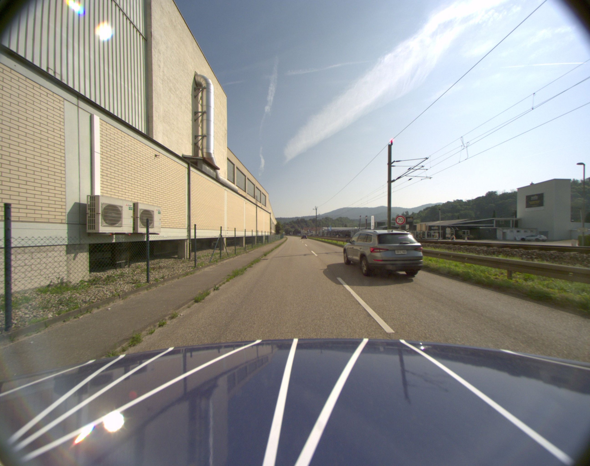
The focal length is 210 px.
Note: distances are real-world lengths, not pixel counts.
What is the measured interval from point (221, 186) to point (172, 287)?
9701 mm

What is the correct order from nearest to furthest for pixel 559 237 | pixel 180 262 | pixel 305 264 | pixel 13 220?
1. pixel 13 220
2. pixel 180 262
3. pixel 305 264
4. pixel 559 237

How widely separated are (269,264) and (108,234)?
7.17 meters

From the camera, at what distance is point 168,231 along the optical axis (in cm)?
885

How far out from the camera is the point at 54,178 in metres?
4.79

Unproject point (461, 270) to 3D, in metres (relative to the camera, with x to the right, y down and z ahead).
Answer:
(3.79, 0.80, 4.76)

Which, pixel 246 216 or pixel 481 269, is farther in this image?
pixel 246 216

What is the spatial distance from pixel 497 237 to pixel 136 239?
7408 centimetres

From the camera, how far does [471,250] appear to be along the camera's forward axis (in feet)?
40.1

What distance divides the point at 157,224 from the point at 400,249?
7.96 m

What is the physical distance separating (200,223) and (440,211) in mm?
40938

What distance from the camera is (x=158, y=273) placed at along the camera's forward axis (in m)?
7.76

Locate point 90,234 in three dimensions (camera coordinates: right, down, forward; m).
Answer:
(-5.21, -0.03, 5.24)

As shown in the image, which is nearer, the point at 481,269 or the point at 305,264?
the point at 481,269

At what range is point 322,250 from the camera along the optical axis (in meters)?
21.5

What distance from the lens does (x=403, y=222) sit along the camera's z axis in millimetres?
13318

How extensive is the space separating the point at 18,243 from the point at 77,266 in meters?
1.26

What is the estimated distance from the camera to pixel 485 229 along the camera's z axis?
53.6 metres

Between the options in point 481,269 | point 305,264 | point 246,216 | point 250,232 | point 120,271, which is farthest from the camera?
point 250,232

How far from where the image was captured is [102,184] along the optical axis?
19.4 ft

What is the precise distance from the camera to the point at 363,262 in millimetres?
7107

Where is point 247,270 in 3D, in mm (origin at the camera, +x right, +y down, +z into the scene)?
(-2265, 1616, 9561)

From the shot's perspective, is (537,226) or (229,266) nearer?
(229,266)
